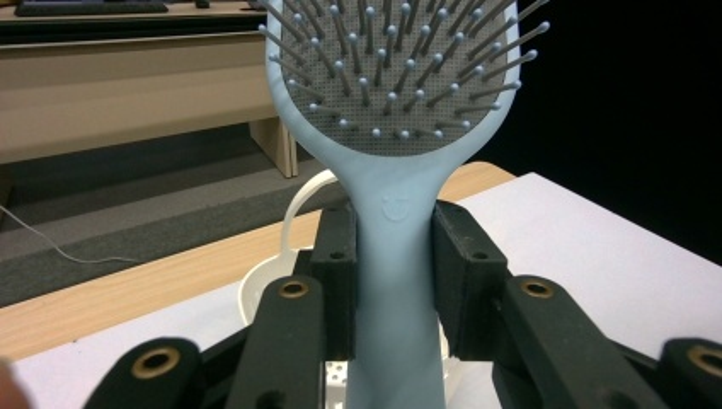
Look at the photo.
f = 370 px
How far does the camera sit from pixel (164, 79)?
1360 mm.

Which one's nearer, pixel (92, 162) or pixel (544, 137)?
Pixel (544, 137).

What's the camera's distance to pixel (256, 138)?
2201 mm.

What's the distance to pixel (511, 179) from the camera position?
595 mm.

